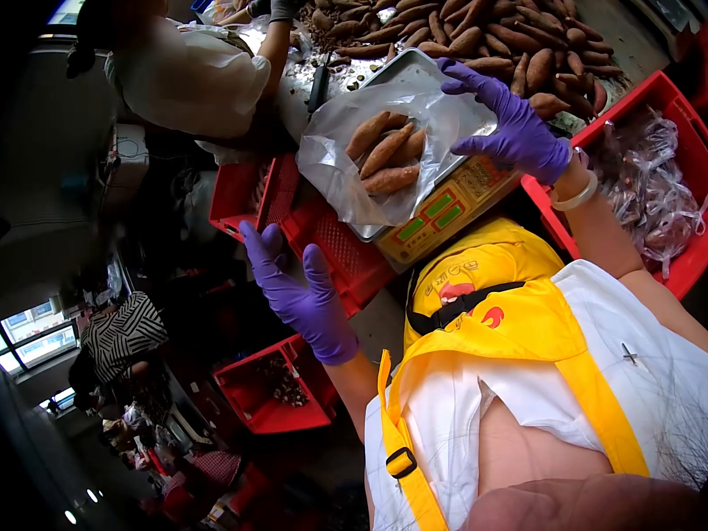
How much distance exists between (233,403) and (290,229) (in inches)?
44.48

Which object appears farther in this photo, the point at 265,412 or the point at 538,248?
the point at 265,412

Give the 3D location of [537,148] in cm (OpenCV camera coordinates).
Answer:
(17.9, -11.9, 20.7)

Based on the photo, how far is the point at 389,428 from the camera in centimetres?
19.7

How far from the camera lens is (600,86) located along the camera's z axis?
0.320 metres

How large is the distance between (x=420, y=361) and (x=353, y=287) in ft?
2.227

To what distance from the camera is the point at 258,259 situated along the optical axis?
10.51 inches

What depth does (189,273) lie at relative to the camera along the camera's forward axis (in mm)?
1769

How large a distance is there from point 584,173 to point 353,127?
37.7 centimetres

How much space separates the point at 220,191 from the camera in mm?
1489

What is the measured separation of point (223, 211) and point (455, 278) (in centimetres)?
159.1

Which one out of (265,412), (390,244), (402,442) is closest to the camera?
(402,442)

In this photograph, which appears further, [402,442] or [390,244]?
[390,244]

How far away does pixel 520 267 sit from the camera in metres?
0.316

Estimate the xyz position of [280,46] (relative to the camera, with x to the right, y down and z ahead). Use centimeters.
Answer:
(-18.3, -48.9, 44.8)

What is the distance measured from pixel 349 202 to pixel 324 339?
0.157 meters

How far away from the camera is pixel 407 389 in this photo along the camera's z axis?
0.224m

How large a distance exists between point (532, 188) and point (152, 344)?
1.610 m

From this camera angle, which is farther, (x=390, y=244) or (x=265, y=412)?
(x=265, y=412)

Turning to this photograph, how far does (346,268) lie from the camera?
36.75 inches

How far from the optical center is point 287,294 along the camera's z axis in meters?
0.271

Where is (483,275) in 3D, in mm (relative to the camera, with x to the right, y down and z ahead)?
(170, 13, 329)

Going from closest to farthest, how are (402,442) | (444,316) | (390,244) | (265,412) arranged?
(402,442)
(444,316)
(390,244)
(265,412)
